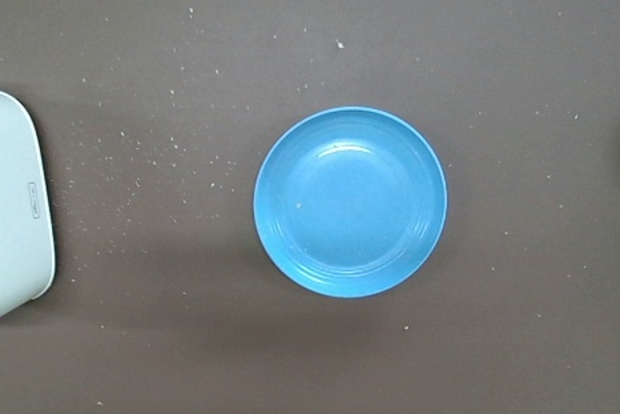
The estimated width of the blue plate at (349, 195) is 7.7 in.
